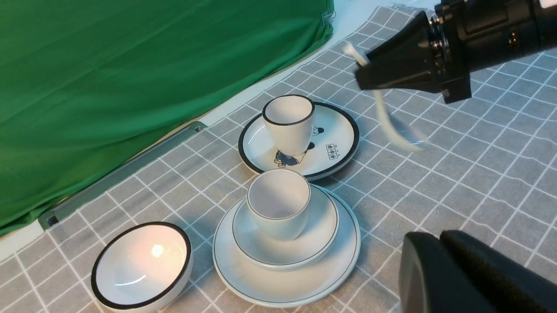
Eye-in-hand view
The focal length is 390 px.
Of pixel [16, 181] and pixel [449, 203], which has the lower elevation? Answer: pixel [449, 203]
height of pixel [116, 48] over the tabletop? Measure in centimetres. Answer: 16.8cm
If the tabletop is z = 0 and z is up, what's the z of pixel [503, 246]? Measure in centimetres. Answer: 0.0cm
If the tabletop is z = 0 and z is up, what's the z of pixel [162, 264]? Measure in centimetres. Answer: 2.5cm
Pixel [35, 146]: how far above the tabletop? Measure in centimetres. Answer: 9.5cm
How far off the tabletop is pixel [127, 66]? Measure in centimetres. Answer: 13.8cm
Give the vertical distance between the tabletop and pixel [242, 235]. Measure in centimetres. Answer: 4.0cm
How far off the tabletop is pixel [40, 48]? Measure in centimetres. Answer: 20.9cm
